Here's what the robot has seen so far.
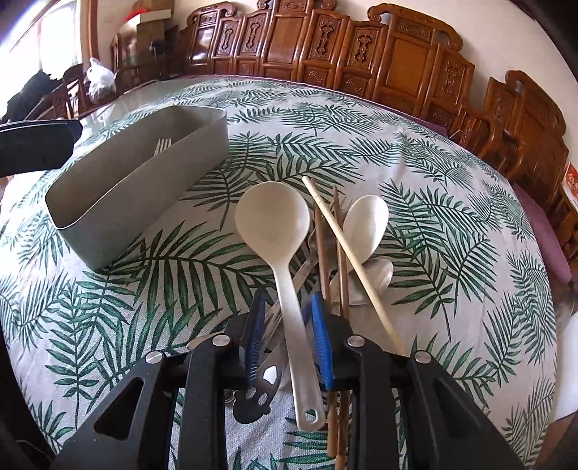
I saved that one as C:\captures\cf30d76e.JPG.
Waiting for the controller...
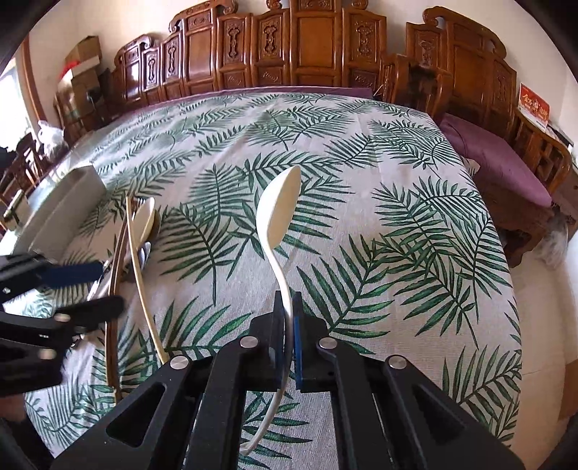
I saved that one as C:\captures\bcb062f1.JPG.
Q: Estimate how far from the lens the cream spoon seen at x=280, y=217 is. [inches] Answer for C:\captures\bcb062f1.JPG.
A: 5.4
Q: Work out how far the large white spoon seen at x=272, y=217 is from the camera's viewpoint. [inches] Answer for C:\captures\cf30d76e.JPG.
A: 6.3
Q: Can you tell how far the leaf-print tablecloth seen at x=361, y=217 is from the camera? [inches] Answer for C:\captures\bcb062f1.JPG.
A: 7.5
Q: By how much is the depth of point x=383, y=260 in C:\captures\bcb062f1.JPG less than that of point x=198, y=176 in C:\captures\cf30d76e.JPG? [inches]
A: 1.7
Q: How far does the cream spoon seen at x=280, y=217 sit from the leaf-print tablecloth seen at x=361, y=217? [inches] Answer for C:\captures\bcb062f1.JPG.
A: 3.4
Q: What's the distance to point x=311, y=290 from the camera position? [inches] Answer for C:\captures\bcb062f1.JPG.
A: 6.0
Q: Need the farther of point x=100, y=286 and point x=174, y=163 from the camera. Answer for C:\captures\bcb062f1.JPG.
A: point x=174, y=163
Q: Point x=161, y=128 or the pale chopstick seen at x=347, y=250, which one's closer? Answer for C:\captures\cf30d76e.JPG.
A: pale chopstick seen at x=347, y=250
